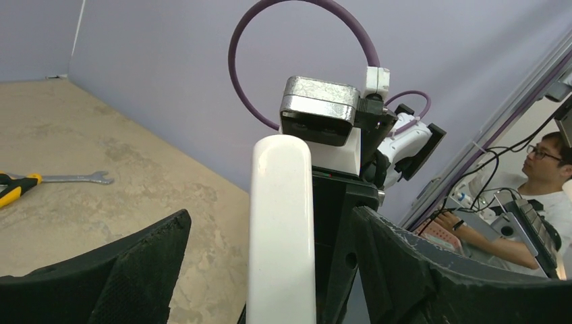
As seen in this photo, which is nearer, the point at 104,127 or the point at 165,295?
the point at 165,295

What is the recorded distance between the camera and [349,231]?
175 millimetres

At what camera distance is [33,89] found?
678 millimetres

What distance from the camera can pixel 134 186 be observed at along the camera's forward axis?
59.6 cm

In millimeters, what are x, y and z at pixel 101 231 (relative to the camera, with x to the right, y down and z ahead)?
(-310, 109, 472)

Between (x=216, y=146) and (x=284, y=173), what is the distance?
711 millimetres

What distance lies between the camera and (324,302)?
0.169 m

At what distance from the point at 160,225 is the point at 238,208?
61.9 cm

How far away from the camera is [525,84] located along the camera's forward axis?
60.5 centimetres

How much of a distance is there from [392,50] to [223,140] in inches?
18.65

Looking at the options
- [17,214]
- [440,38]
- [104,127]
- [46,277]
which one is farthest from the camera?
[104,127]

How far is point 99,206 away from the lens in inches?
20.10

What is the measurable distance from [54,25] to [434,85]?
92.1 centimetres

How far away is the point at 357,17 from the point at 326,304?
0.633 metres

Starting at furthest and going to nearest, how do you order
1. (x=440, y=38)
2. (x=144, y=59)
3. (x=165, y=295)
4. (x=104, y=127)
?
1. (x=144, y=59)
2. (x=104, y=127)
3. (x=440, y=38)
4. (x=165, y=295)

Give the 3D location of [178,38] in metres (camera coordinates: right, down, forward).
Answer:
(-0.281, -0.316, 0.722)

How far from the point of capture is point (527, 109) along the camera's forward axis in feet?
2.007

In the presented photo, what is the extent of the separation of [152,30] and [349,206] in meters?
0.766

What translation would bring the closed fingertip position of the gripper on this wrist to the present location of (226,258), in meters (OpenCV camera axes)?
(-0.118, 0.158, 0.420)

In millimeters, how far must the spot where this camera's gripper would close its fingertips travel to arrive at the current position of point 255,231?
36

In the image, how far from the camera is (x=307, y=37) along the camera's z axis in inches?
26.30

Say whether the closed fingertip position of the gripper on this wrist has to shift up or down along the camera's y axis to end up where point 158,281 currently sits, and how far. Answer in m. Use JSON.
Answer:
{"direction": "down", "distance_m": 0.019}

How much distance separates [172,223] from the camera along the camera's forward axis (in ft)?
0.400

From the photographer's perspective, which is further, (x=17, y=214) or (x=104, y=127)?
(x=104, y=127)

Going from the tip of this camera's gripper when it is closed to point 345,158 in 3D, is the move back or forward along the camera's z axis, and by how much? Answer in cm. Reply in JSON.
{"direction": "forward", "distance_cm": 3.9}

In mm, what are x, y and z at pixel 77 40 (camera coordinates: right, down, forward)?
(-575, -335, 775)

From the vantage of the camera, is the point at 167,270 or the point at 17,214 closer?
the point at 167,270
